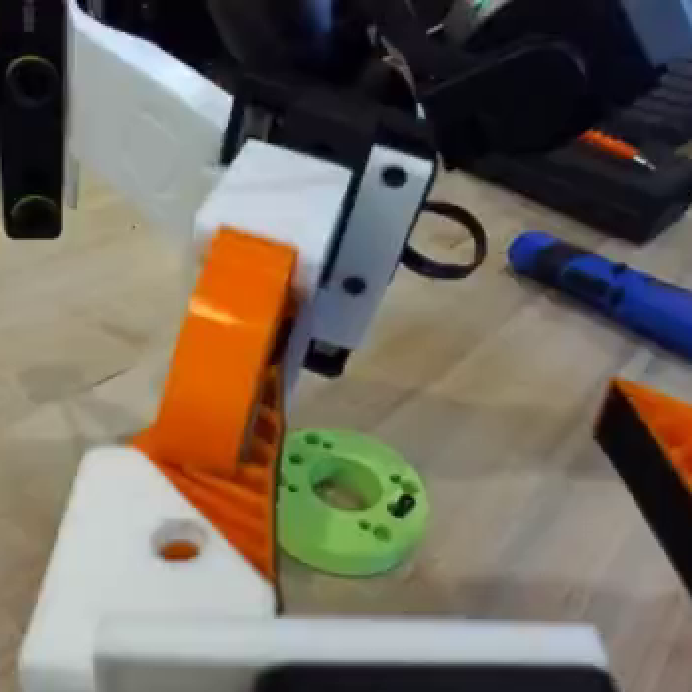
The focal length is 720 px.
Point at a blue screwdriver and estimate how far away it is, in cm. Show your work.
Location: (657, 308)
Endpoints: (639, 332), (661, 281)
Apparent span = sqrt((661 - 639)^2 + (332 - 281)^2) = 56 px
Physical span ≈ 4.3 cm
Depth = focal length * physical span / apparent span = 720 * 4.3 / 56 = 55.3 cm
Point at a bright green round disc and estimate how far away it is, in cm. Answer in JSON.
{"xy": [351, 504], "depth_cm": 38.1}
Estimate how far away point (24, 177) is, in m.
0.303
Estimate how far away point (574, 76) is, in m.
0.252
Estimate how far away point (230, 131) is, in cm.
22.0
